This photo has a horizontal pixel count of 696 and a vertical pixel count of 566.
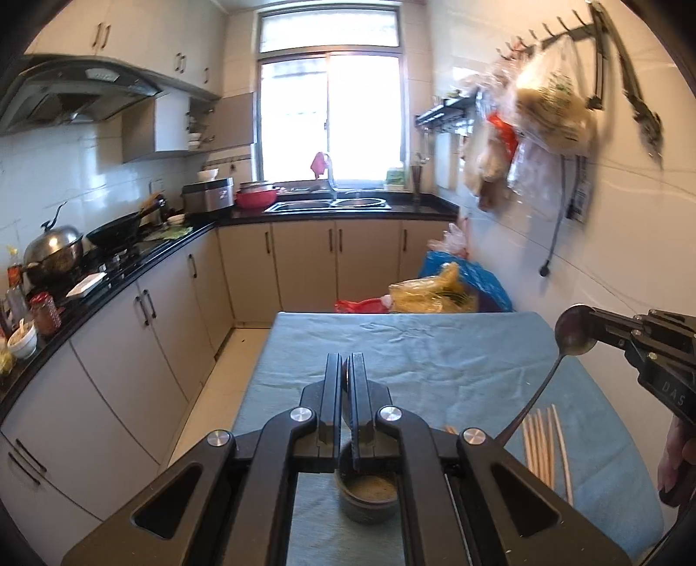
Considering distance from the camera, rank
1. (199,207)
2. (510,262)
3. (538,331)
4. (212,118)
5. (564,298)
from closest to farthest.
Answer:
(538,331) → (564,298) → (510,262) → (199,207) → (212,118)

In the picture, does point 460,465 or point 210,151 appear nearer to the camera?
point 460,465

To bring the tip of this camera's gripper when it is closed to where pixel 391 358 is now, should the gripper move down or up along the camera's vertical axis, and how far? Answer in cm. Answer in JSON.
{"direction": "down", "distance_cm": 9.3}

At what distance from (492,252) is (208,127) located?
2.117 metres

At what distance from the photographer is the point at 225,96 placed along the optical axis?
1496 mm

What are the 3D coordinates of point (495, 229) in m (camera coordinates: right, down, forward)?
(0.648, -0.268, 1.006)

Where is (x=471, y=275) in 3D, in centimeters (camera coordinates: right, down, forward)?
(49.1, -6.3, 95.9)

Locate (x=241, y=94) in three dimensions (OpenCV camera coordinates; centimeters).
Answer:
(-78.5, -149.0, 149.9)

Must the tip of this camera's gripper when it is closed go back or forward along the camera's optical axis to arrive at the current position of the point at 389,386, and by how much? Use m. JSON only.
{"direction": "forward", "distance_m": 0.299}

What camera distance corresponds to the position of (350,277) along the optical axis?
5.265 feet

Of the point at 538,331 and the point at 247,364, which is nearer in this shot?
the point at 538,331

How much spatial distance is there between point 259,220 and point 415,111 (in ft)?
4.481

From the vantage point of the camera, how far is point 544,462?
24.8 cm

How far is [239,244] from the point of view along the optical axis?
150.1cm

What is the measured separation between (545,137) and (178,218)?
1783 mm

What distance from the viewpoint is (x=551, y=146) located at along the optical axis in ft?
1.487

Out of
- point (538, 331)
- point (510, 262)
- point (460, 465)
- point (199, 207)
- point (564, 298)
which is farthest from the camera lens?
point (199, 207)

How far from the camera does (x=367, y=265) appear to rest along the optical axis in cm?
156.1

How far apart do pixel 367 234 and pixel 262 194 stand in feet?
2.504

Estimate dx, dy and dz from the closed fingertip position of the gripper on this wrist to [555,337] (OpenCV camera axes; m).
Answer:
(0.161, 0.000, 0.025)

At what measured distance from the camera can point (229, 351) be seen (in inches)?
61.41

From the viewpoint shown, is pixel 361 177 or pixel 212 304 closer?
pixel 212 304

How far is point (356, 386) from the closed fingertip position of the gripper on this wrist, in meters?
0.036

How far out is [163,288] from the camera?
0.961 meters

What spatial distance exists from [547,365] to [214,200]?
162.9 centimetres

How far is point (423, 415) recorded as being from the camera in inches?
14.54

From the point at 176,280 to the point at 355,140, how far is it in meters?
1.568
